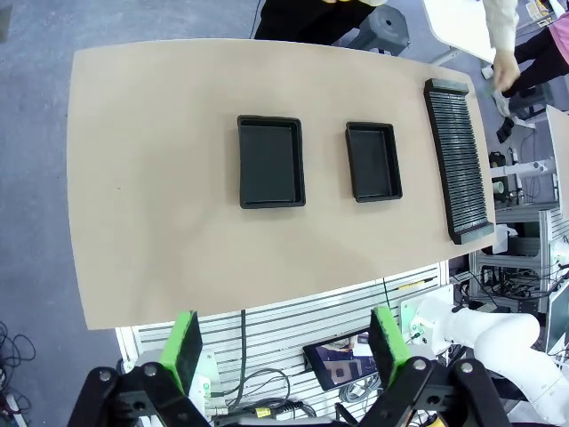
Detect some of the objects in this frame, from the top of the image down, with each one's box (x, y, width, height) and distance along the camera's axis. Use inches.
white table: [422, 0, 73, 65], 37.3 in
gray plastic stool: [346, 5, 64, 51], 54.9 in
black slotted rack: [424, 79, 69, 166], 33.2 in
gray plastic stool: [509, 83, 44, 37], 89.1 in
black rectangular tray: [237, 116, 69, 93], 26.4 in
black rectangular tray: [346, 122, 57, 81], 29.9 in
black tablet: [303, 328, 74, 63], 31.1 in

